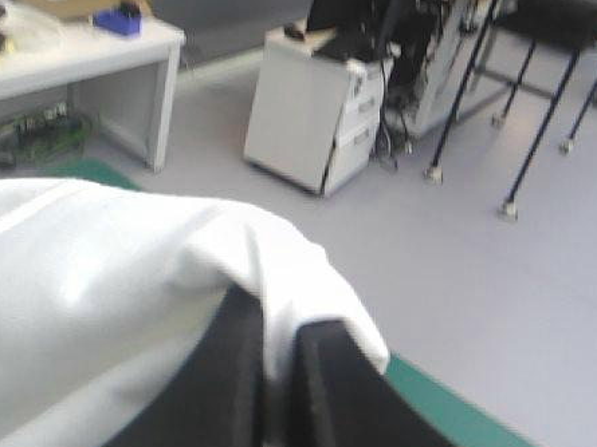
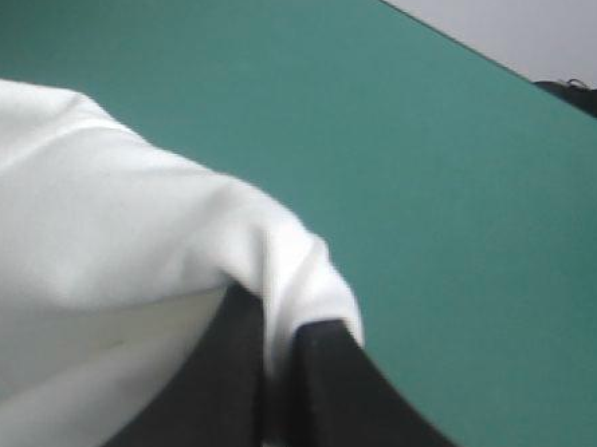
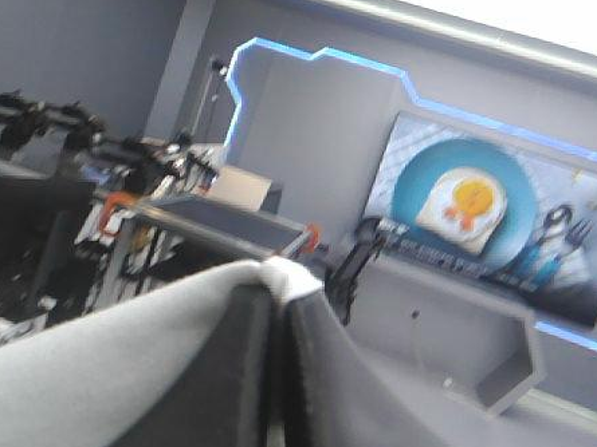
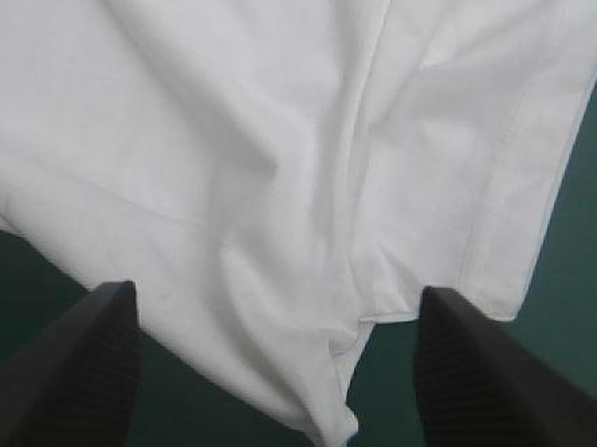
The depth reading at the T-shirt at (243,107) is 0.8 ft.
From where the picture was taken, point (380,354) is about 0.9 ft away.
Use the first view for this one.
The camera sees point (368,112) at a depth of 6.7 ft.
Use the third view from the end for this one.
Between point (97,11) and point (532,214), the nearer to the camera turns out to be point (97,11).
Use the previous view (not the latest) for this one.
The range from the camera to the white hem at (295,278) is 0.4 ft.
